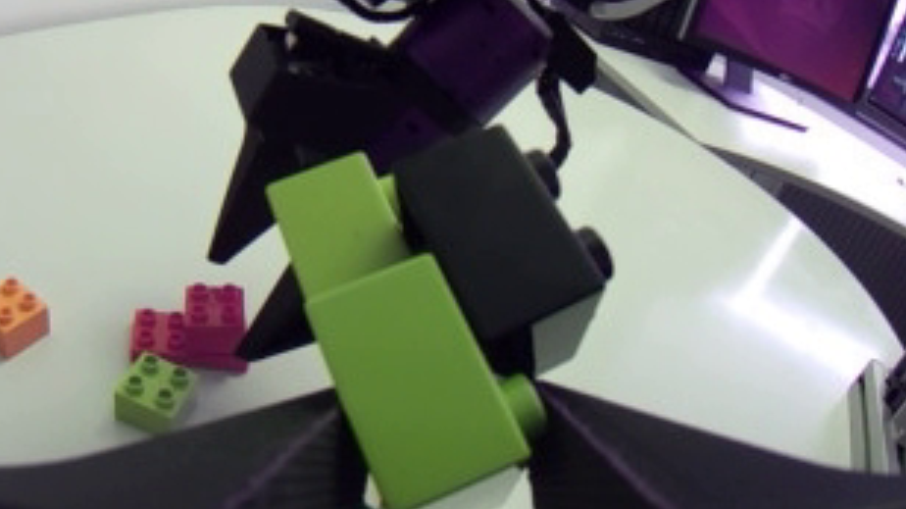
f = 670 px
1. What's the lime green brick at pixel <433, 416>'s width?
Approx. 20 mm.
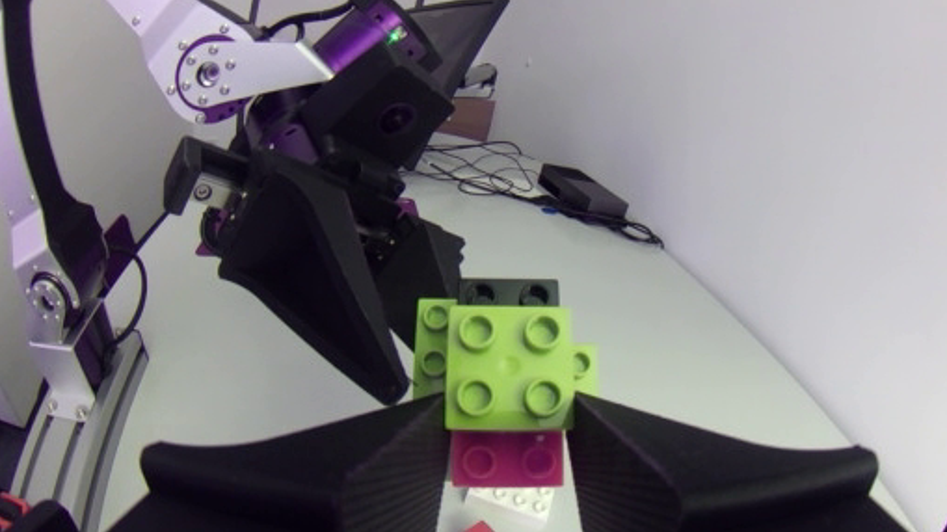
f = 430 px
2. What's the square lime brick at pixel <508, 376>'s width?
Approx. 32 mm.
